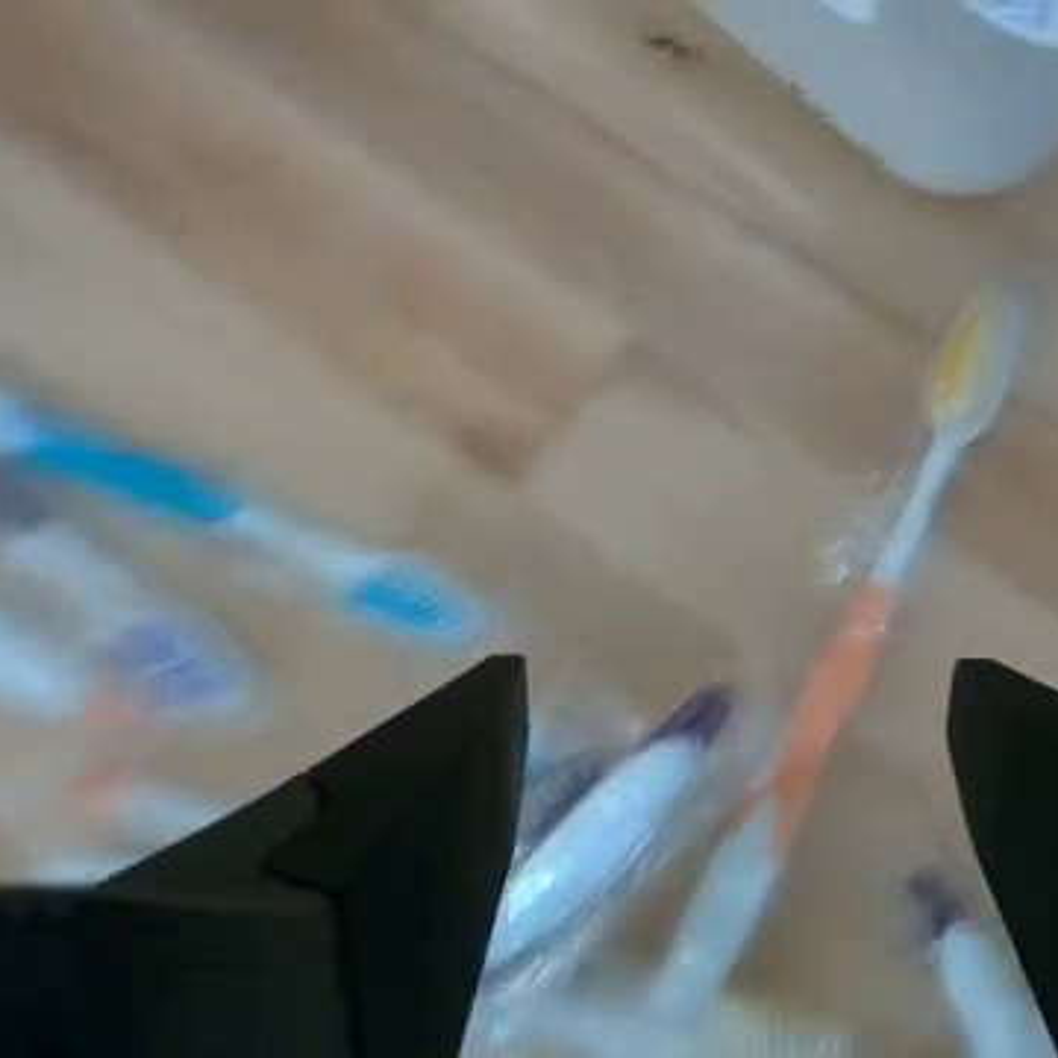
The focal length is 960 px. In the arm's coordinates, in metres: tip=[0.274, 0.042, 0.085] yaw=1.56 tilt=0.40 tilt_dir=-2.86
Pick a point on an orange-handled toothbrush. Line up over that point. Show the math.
Orange-handled toothbrush: pixel (862, 639)
Going straight down, the gripper lands at: (755, 630)
Offset right in the picture: about 0.023 m
Offset up in the picture: about -0.001 m
Picture right, in the arm's axes = (cos(yaw), sin(yaw)) = (cos(1.56), sin(1.56)) = (0.011, 1.000)
Picture up, in the arm's axes = (-sin(yaw), cos(yaw)) = (-1.000, 0.011)
Move = offset right * picture right + offset up * picture up = 0.023 * (0.011, 1.000) + (-0.001) * (-1.000, 0.011) = (0.001, 0.023) m
Target = tip + move = (0.274, 0.042) + (0.001, 0.023) = (0.275, 0.065) m
Length of the move = sqrt(0.001^2 + 0.023^2) = 0.023 m
Lined up already (within 0.02 m)? 0.023 >= 0.02, so no
